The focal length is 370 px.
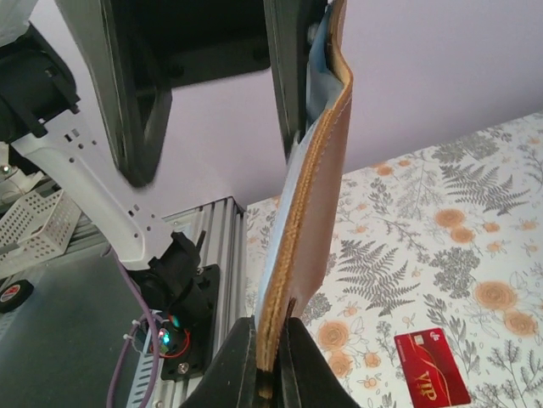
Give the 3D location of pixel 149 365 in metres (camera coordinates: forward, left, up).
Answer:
(0.514, 0.174, -0.230)

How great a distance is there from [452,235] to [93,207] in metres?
0.470

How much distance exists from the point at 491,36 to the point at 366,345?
56.8cm

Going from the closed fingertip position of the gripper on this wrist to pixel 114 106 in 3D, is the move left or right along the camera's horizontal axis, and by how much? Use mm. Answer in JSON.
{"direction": "left", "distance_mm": 45}

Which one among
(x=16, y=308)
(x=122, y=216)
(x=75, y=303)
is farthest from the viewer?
(x=16, y=308)

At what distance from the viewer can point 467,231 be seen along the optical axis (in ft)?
1.682

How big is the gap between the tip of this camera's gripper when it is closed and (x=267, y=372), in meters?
0.023

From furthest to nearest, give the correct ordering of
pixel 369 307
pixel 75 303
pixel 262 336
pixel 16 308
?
pixel 16 308 → pixel 75 303 → pixel 369 307 → pixel 262 336

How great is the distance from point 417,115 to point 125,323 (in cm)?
65.1

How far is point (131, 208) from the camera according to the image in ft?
1.375

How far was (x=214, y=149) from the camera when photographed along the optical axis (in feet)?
2.432

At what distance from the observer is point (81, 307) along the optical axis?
2.204 ft

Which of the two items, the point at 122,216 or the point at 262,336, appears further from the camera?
the point at 122,216

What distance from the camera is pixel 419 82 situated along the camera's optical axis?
675 mm

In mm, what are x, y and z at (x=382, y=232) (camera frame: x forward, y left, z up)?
(567, -172, -44)

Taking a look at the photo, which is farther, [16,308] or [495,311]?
[16,308]

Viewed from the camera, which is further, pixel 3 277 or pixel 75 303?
pixel 3 277

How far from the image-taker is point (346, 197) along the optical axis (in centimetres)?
66.8

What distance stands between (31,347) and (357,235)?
0.598 metres

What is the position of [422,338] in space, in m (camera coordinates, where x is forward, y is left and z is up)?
(0.414, -0.172, -0.153)

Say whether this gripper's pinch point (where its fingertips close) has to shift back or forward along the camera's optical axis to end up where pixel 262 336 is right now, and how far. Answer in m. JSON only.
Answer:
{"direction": "back", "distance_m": 0.022}

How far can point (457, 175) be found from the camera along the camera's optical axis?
0.611 m

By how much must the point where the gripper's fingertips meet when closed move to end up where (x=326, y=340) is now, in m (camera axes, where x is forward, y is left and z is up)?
(0.359, -0.068, -0.136)

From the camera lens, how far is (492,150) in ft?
2.071

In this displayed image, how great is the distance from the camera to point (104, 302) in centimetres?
65.9

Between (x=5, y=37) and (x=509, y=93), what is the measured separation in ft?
2.568

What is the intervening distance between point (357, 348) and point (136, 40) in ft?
1.332
